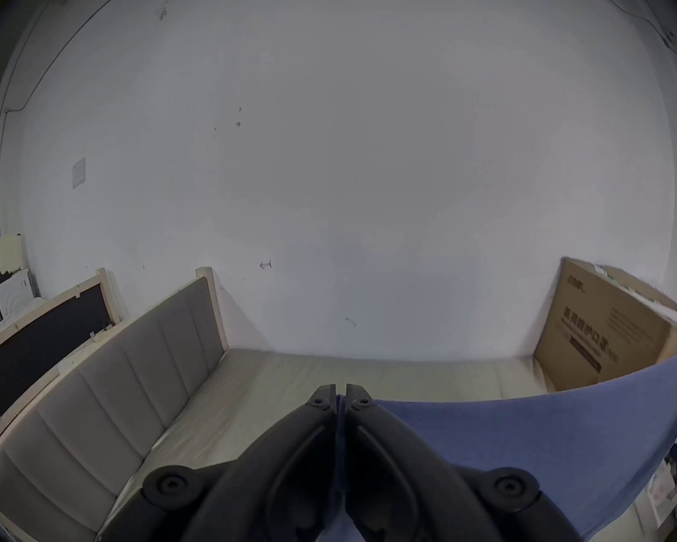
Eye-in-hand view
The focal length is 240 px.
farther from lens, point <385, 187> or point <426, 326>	point <426, 326>
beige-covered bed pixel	<375, 381>
